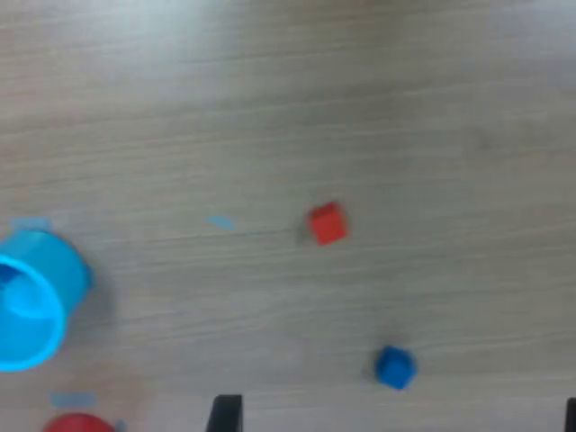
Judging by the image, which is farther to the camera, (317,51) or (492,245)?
(492,245)

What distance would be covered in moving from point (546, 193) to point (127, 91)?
349mm

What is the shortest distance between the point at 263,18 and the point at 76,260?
250 mm

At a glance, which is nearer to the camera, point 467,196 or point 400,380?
point 467,196

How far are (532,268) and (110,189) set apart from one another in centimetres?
36.7

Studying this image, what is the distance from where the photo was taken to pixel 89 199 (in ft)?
1.51

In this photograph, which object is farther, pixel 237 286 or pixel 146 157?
pixel 237 286

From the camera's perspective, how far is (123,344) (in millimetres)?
508

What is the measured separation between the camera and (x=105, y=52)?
1.382 ft

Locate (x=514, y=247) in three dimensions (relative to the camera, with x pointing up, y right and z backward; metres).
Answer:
(-0.025, 0.195, -0.477)

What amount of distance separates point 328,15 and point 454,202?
183mm

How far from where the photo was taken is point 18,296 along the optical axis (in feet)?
1.59

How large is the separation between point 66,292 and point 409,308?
0.950 ft

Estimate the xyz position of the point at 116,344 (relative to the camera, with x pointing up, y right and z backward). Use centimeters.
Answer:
(-11.6, -15.7, -50.8)

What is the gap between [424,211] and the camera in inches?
18.33

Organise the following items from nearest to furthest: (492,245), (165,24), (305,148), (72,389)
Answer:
(165,24) → (305,148) → (492,245) → (72,389)

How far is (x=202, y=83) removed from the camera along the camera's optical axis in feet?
1.41

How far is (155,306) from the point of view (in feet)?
1.62

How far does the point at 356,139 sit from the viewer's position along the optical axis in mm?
444

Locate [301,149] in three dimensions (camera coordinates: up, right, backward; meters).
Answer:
(0.055, 0.012, -0.447)

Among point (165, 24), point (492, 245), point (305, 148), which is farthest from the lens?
point (492, 245)

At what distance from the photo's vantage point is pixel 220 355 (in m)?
0.51

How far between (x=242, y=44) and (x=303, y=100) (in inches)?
2.46
